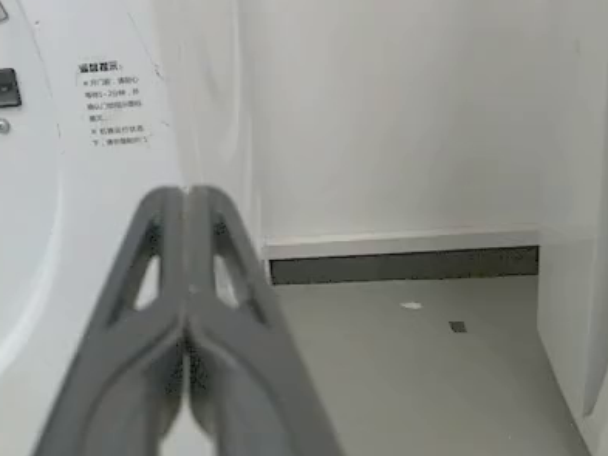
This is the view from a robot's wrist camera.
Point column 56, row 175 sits 41.8 centimetres from the camera.
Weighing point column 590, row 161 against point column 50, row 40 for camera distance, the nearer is point column 50, row 40.
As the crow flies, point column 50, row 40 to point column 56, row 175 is 8.7 centimetres.
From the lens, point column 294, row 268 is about 104.3 centimetres away.
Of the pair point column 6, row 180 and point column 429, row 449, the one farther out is point column 429, row 449.
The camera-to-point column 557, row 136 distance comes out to 72.9 centimetres.
